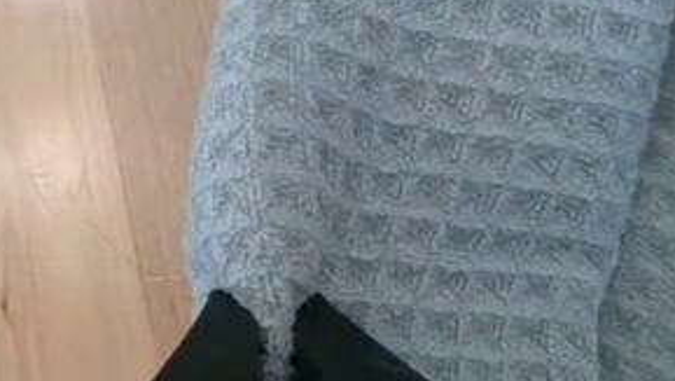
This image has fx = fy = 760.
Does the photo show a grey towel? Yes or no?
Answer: yes
